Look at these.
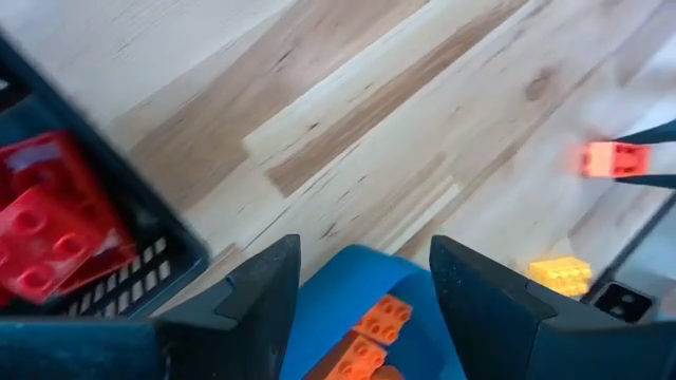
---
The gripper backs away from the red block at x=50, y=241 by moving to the right.
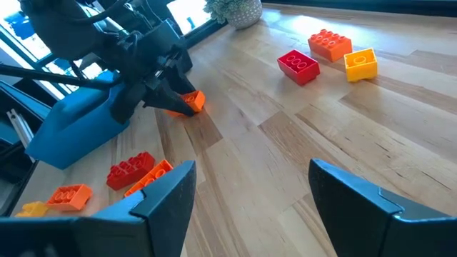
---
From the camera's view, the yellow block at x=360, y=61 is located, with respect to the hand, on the right.
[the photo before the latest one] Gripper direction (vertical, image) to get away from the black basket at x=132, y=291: up.
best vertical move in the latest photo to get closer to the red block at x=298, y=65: up
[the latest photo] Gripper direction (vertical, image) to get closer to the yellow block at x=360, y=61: up.
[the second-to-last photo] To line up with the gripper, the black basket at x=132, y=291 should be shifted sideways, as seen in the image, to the right.
